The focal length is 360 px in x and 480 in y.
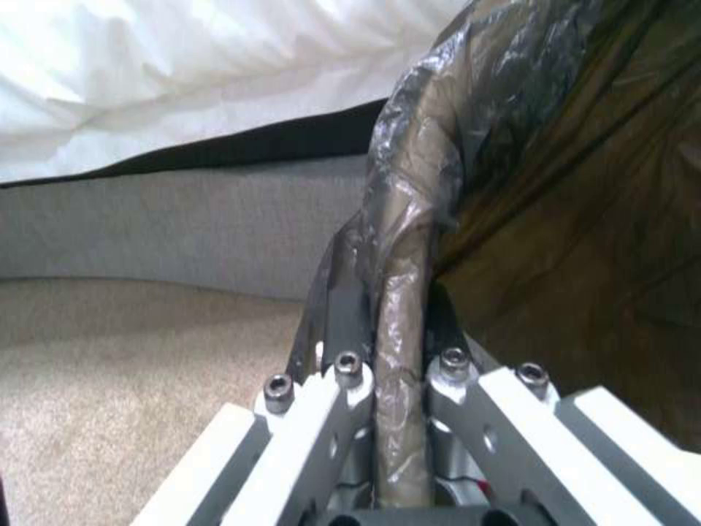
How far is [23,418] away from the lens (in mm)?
432

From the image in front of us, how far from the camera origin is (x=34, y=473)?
396 mm

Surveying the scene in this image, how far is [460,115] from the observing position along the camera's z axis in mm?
120

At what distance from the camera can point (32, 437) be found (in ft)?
1.38
